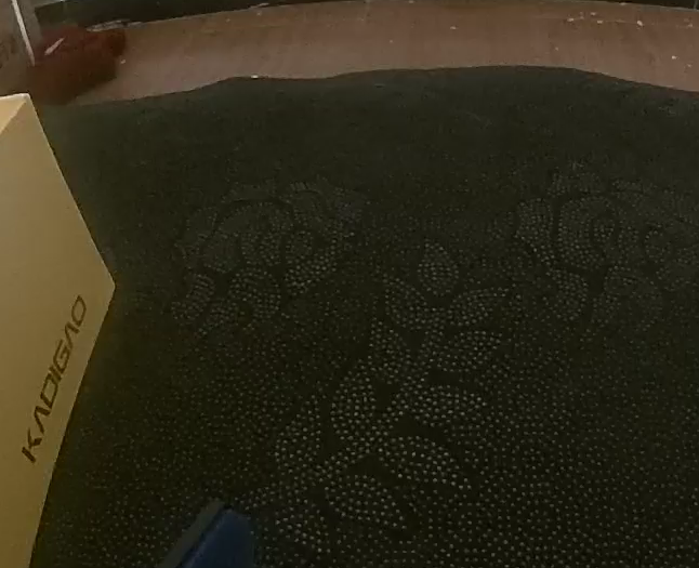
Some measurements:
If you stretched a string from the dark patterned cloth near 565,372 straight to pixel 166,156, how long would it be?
Roughly 25.4 cm.
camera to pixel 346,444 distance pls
It's 23.8 cm away.
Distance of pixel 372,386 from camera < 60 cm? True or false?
true
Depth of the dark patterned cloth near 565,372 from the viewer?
The depth is 24.3 cm.
